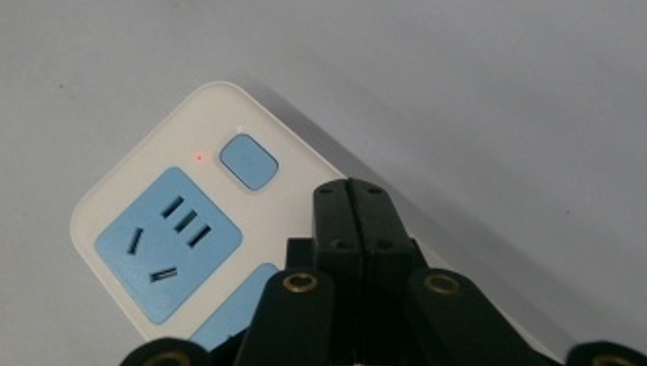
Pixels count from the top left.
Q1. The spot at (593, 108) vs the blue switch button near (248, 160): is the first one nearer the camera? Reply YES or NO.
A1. NO

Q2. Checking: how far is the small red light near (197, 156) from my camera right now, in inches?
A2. About 4.9 inches.

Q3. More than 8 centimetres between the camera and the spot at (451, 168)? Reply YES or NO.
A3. YES

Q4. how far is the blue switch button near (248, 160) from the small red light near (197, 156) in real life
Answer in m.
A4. Just about 0.016 metres.

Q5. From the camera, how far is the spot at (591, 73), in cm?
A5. 14.6 centimetres, roughly.

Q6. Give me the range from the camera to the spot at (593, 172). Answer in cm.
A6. The spot at (593, 172) sits about 13.7 centimetres away.

